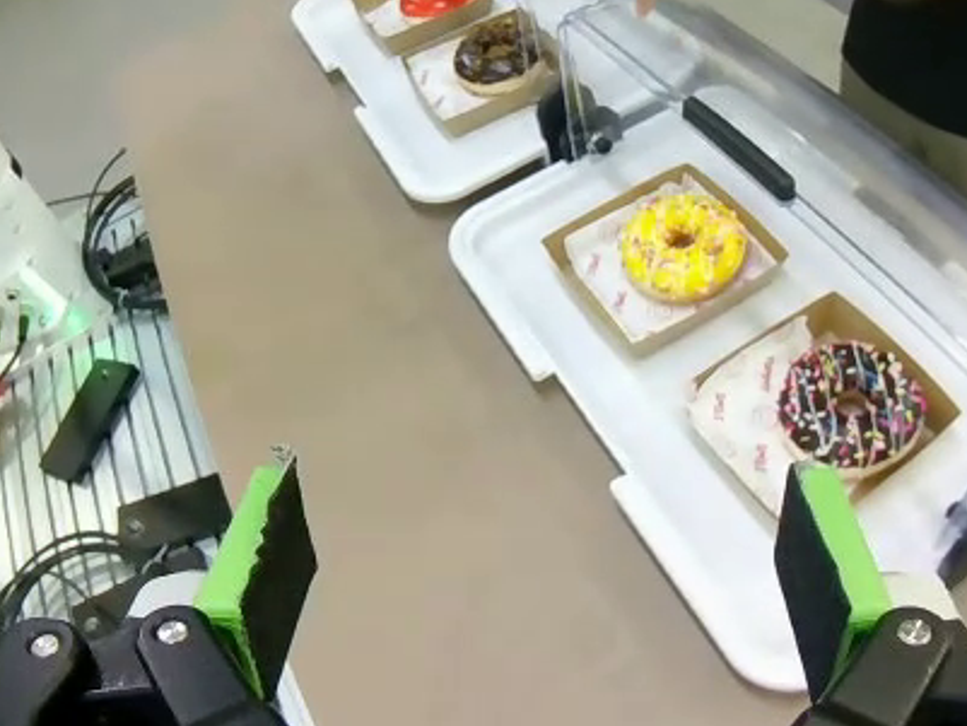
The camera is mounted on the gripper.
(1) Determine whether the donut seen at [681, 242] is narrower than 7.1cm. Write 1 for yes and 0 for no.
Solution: 0
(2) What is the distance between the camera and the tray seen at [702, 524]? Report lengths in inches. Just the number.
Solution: 20.7
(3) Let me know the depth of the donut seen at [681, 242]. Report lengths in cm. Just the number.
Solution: 67.3
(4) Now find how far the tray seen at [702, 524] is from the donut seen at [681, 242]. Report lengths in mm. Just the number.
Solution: 231
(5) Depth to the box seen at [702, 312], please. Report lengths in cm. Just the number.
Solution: 62.6
